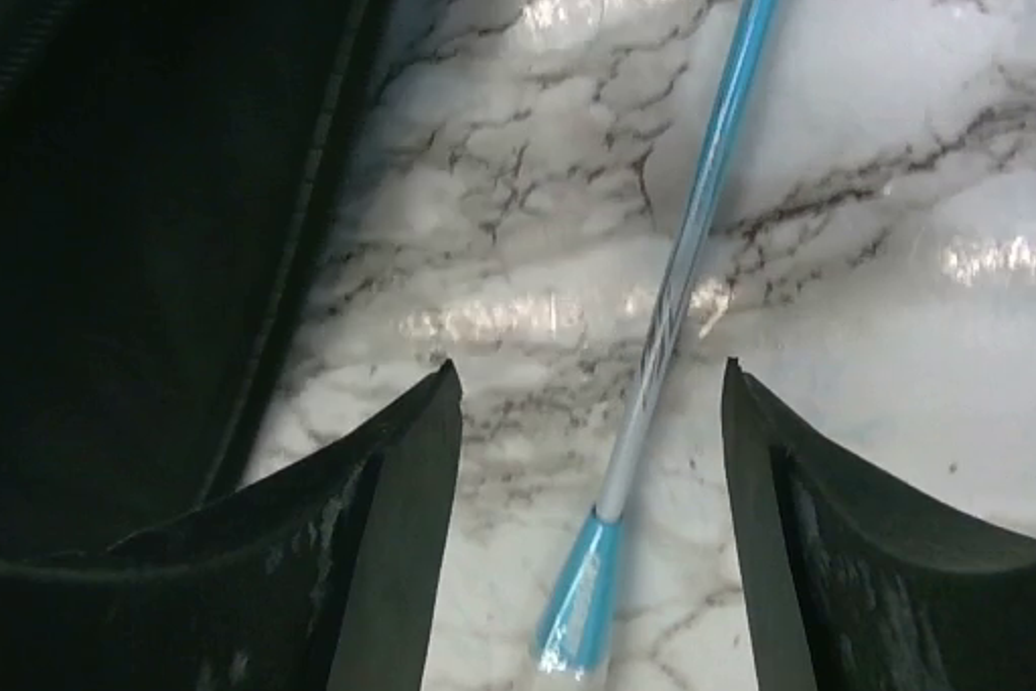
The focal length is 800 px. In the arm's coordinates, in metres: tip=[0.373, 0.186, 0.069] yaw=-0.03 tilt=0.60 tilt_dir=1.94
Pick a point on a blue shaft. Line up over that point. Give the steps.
Blue shaft: at (659, 339)
Going straight down, the gripper lands at: (649, 303)
Error right in the picture ~ 0.003 m
Error up in the picture ~ -0.008 m
Picture right, in the arm's axes = (cos(yaw), sin(yaw)) = (cos(-0.03), sin(-0.03)) = (1.000, -0.030)
Picture up, in the arm's axes = (-sin(yaw), cos(yaw)) = (0.030, 1.000)
Move = error right * picture right + error up * picture up = 0.003 * (1.000, -0.030) + (-0.008) * (0.030, 1.000) = (0.003, -0.008) m
Goal = tip + move = (0.373, 0.186) + (0.003, -0.008) = (0.376, 0.178) m
Length of the move = sqrt(0.003**2 + (-0.008)**2) = 0.009 m
Already lined up (within 0.02 m)? 0.009 < 0.02, so yes
